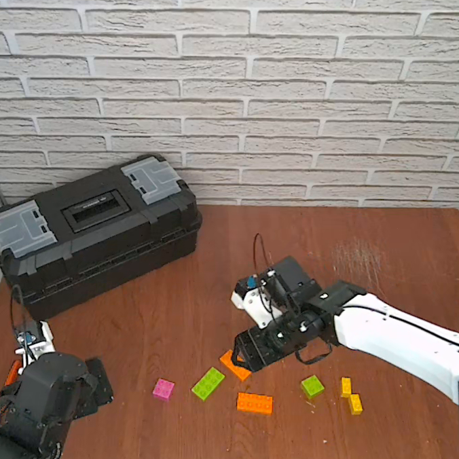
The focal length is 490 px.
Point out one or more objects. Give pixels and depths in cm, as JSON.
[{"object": "green square lego brick", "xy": [312, 387], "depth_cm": 92.7}, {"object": "black plastic toolbox", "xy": [60, 259], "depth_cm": 92.6}]
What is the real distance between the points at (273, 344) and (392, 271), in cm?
47.2
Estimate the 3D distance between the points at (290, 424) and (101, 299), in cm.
47.2
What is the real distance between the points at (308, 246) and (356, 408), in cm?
40.8
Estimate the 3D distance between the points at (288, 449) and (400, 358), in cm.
38.2
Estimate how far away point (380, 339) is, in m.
0.580
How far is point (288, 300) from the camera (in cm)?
70.4
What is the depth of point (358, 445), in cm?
87.5
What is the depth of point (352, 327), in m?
0.609
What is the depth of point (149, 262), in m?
1.011
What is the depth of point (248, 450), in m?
0.869
